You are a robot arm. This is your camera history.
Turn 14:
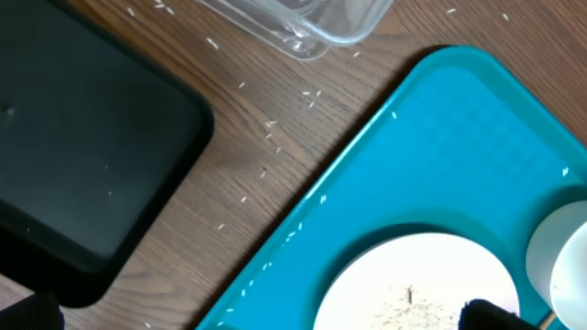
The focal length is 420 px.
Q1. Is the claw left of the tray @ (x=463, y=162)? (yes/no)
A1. yes

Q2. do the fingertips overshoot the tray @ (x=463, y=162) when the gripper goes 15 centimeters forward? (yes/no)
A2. no

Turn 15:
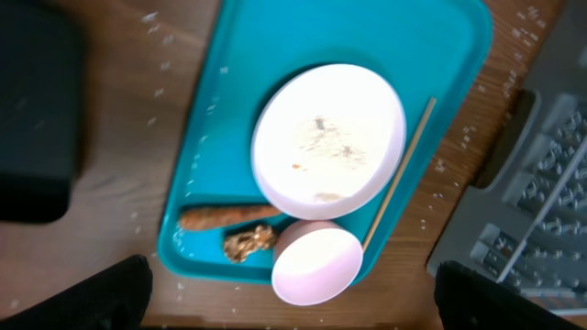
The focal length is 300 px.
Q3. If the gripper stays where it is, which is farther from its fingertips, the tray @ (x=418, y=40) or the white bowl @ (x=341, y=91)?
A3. the tray

